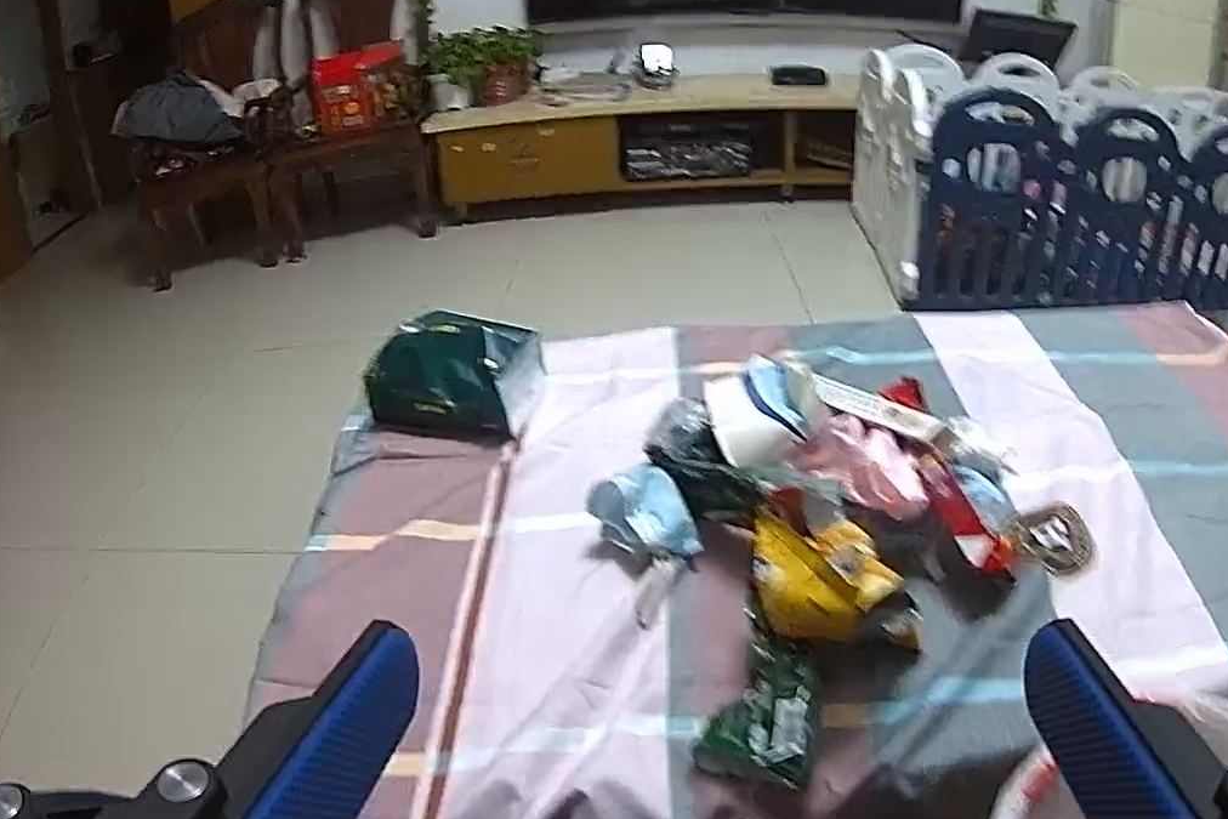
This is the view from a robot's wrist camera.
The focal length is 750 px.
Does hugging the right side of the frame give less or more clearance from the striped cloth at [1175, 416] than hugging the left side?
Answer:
Less
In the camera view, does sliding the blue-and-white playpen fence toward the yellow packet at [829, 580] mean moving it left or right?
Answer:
Left
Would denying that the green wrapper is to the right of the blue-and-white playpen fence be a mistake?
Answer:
No
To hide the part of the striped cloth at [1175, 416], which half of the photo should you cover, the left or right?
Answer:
Right
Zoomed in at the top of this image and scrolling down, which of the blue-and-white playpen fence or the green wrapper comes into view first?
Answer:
The blue-and-white playpen fence
